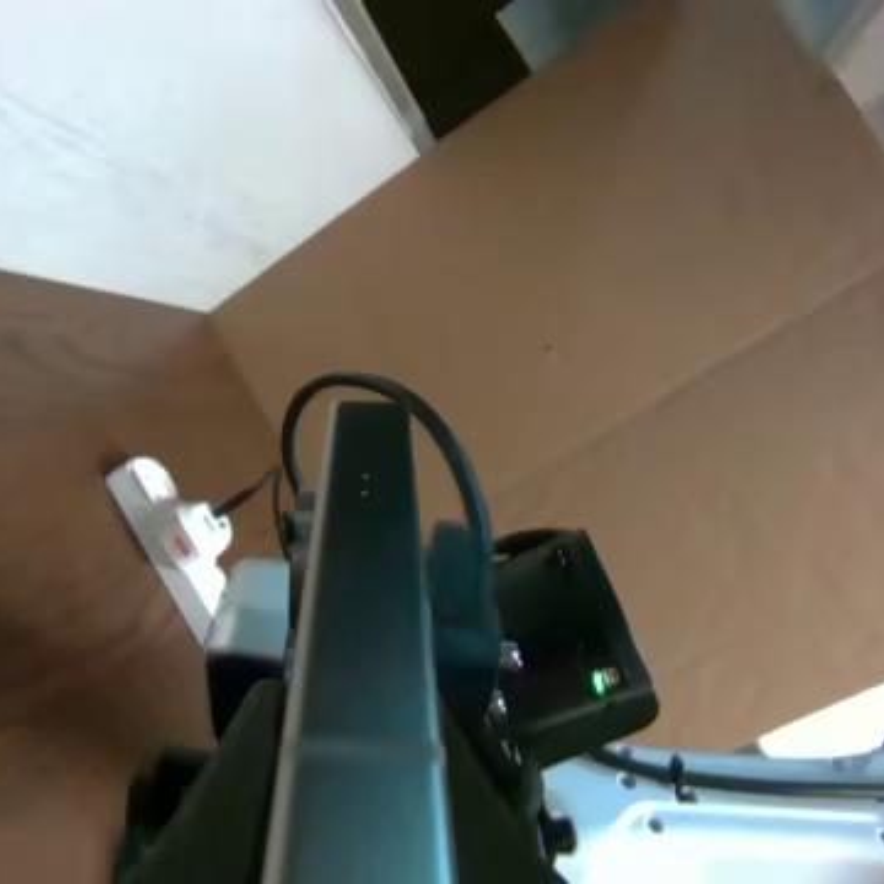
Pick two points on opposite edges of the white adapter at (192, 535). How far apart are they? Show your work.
Real size ≈ 7.0 cm
Opposite edges: (149, 561), (223, 517)
Size in the image = √((223 − 149)² + (561 − 517)²) = 86 px
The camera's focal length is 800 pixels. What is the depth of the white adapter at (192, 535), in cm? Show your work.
Distance from the camera = focal length × real size ÷ size in the image = 800 × 7.0 ÷ 86 = 65.1 cm
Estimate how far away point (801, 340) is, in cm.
85.1
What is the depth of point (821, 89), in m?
0.833
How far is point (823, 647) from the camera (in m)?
0.856
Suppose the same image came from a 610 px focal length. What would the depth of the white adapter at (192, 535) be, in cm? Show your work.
Distance from the camera = focal length × real size ÷ size in the image = 610 × 7.0 ÷ 86 = 49.7 cm
